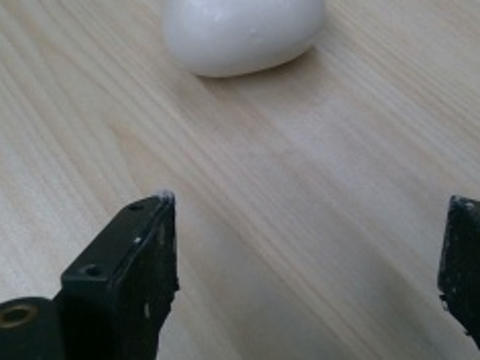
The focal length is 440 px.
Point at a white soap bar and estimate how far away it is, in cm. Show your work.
Pixel: (243, 17)
Opposite edges: (163, 12), (324, 12)
Span in pixels = 324 − 163 = 161 px
True span ≈ 4.9 cm
Distance = focal length × true span ÷ span in pixels = 440 × 4.9 ÷ 161 = 13.4 cm
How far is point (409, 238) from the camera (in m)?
0.13
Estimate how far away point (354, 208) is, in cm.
13.4
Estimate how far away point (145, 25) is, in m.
0.16
